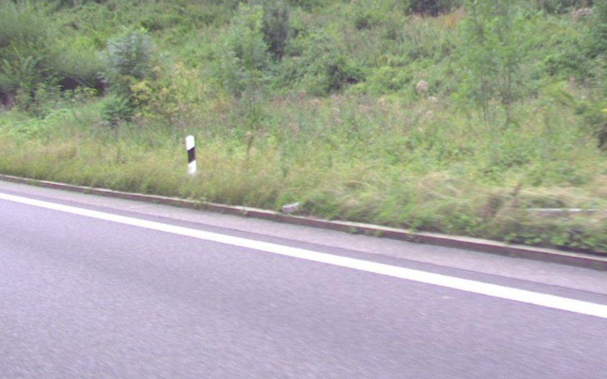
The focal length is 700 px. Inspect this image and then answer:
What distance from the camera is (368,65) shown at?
34.4 m

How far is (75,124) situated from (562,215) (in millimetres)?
21781

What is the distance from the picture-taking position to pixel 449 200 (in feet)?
26.7

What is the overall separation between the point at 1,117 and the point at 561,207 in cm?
3528

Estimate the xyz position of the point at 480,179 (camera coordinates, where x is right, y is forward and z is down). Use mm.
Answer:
(2517, 9728, -121)

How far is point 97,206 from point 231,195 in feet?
9.41

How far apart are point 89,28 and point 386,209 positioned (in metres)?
60.4

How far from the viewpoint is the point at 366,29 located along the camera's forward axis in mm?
40913

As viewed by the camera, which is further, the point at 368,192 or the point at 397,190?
the point at 368,192

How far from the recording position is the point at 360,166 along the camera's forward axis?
1223 centimetres

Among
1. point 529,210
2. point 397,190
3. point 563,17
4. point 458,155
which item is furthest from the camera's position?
point 563,17

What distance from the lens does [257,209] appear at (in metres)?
10.6

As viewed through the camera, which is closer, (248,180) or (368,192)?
(368,192)

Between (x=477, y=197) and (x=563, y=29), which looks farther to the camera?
(x=563, y=29)

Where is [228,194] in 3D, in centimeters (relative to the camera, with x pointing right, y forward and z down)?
(-113, 1141, 6)

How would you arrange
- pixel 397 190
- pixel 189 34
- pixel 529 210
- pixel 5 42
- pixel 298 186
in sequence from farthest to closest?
pixel 189 34, pixel 5 42, pixel 298 186, pixel 397 190, pixel 529 210

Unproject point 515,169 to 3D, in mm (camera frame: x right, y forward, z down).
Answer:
(3537, 11319, -292)

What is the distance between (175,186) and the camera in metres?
12.7

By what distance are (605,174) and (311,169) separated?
213 inches

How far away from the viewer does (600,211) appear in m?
6.78

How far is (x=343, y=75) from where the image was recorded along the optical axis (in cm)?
3334

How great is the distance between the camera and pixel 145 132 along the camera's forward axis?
71.9 ft

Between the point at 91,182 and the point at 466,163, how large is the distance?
8.46m
